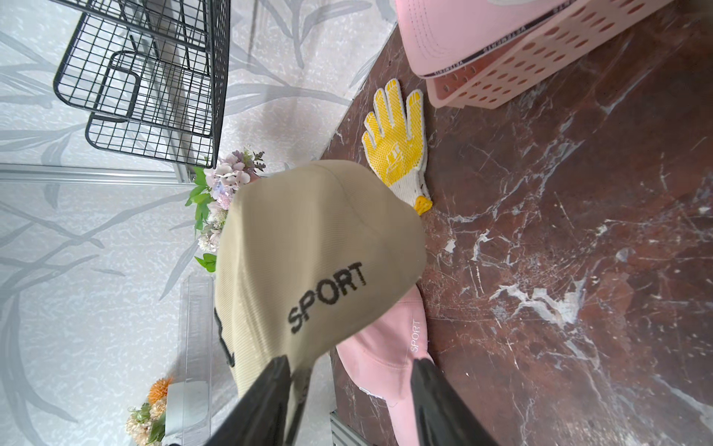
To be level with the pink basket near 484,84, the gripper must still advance 20.0 centimeters.
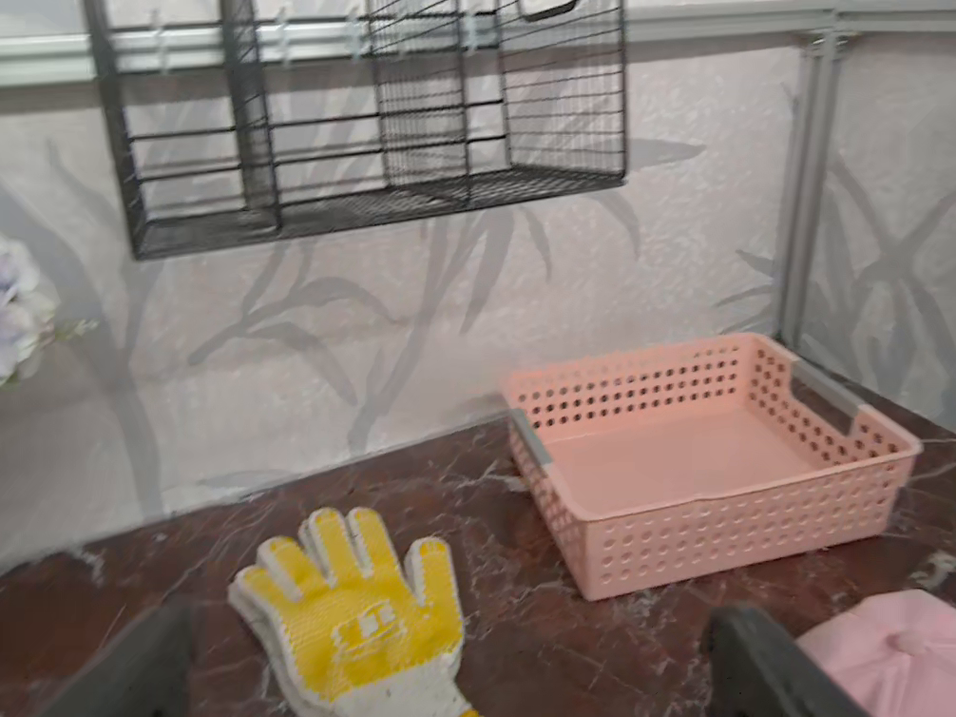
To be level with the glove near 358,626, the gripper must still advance 24.2 centimeters.
